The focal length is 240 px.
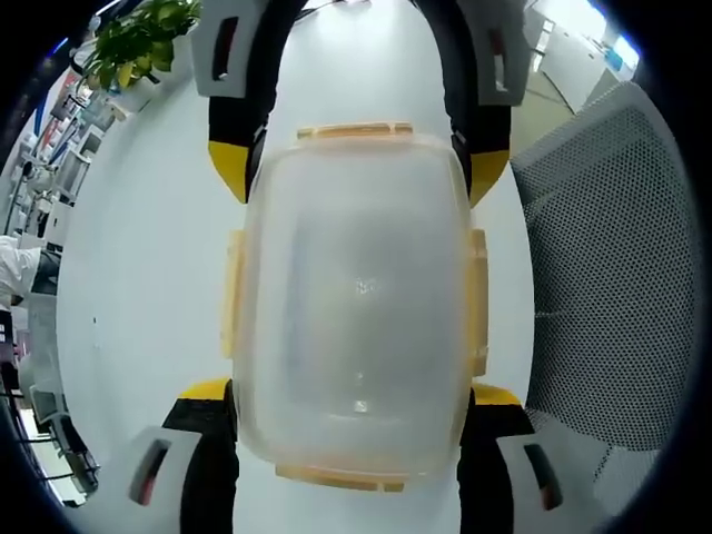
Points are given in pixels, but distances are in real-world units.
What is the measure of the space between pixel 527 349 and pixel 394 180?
0.544 feet

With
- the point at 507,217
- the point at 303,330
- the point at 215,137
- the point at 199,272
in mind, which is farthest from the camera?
the point at 199,272

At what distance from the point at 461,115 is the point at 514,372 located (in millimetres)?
179

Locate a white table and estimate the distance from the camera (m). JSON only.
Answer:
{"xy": [156, 257], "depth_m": 0.214}

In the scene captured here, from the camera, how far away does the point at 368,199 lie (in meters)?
0.141

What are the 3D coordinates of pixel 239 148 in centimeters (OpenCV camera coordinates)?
(-5.0, -5.6, 8.4)

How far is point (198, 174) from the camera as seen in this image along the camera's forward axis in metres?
0.224

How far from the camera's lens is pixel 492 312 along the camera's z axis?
0.155 m

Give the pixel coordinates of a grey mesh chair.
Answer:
(619,267)

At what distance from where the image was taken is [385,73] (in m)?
0.214

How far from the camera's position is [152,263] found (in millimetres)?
214

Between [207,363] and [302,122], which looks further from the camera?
[302,122]

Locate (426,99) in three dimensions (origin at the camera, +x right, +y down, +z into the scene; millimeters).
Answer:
(80, -194, 198)

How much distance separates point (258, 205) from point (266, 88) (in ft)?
0.277

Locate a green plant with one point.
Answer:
(139,40)

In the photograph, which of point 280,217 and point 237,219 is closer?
point 280,217

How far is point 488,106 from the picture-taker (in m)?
0.063

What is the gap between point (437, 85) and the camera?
20.1 centimetres

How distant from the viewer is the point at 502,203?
0.169m

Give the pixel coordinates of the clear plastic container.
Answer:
(356, 300)

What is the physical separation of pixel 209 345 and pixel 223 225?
0.116 meters
